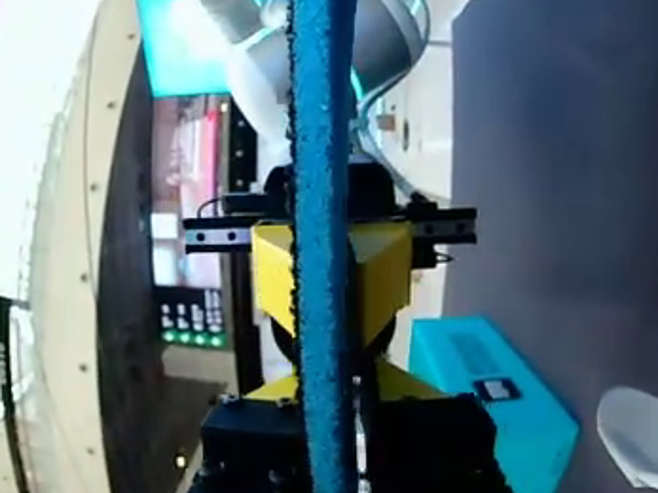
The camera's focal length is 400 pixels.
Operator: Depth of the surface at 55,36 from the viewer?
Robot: Approx. 387 cm.
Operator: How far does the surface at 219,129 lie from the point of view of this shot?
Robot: Approx. 622 cm.
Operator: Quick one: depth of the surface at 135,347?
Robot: Approx. 612 cm.
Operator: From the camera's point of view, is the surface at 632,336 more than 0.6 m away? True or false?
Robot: False.
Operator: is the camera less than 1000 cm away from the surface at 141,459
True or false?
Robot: True.
